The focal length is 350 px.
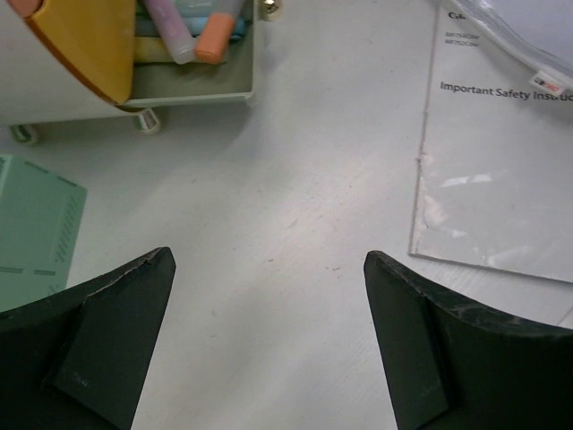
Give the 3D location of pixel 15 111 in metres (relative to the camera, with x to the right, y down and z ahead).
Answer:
(-0.179, -0.073, 0.236)

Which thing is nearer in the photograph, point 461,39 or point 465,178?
point 465,178

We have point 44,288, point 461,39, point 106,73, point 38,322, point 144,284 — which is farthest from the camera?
point 461,39

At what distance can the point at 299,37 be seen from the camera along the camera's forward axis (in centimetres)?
35.4

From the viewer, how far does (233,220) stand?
318mm

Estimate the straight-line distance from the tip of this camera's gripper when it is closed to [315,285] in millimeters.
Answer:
159

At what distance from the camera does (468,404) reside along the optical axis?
7.0 centimetres

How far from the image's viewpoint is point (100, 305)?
9.2 centimetres

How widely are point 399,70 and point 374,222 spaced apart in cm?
15.2

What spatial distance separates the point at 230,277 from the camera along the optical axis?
30.7cm

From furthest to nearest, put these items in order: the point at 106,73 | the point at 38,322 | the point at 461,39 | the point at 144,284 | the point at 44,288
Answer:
1. the point at 461,39
2. the point at 44,288
3. the point at 106,73
4. the point at 144,284
5. the point at 38,322

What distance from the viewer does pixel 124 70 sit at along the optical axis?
0.24 meters

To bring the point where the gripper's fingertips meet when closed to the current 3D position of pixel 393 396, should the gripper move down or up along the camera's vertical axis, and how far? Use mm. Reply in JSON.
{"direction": "down", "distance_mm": 41}

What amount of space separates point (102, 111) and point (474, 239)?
30.6cm

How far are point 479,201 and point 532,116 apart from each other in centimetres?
9.3

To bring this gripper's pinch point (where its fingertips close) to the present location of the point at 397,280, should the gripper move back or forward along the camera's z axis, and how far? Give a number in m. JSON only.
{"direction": "back", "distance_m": 0.041}

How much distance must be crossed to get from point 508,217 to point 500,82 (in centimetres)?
12.7

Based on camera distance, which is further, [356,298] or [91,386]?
[356,298]

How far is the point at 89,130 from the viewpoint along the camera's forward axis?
35.1 cm

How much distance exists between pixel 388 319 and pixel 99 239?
0.953ft

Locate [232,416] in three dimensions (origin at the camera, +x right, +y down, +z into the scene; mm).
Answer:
(-38, 160, 282)

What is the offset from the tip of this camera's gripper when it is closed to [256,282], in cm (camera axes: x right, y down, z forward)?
(-1.5, 3.9, 15.5)

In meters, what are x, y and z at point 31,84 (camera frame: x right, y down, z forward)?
(-0.148, -0.080, 0.208)

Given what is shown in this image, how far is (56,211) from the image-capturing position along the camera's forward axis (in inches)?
11.76

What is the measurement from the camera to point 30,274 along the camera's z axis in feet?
0.91

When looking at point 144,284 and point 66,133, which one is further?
point 66,133

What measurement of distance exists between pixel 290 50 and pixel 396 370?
12.79 inches
